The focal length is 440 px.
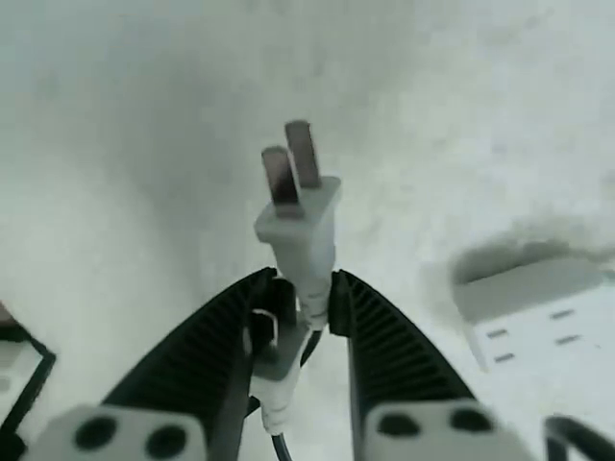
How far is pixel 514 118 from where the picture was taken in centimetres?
16.1

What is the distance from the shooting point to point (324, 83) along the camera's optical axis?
0.512 feet

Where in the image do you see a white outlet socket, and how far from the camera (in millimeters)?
(533,302), 184 millimeters

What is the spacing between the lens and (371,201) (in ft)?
0.576

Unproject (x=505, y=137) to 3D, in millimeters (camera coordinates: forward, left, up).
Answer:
(164, -76, 32)

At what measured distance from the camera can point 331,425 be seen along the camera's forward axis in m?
0.220

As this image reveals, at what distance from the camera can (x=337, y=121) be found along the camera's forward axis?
163 millimetres

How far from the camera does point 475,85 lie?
156 mm

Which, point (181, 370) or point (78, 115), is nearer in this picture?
point (181, 370)

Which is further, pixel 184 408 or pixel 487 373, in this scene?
pixel 487 373

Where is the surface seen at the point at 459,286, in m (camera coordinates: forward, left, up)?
(0.192, -0.069, -0.027)

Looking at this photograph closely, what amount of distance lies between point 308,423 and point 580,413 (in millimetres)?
136

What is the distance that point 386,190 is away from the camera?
0.571 feet

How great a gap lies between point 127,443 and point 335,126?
0.125 meters

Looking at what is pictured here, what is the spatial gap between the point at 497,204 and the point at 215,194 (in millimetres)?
113

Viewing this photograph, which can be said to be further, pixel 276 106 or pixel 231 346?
pixel 276 106

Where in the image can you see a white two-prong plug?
(298, 226)

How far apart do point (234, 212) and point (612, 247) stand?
0.153 m

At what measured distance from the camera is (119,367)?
8.68 inches
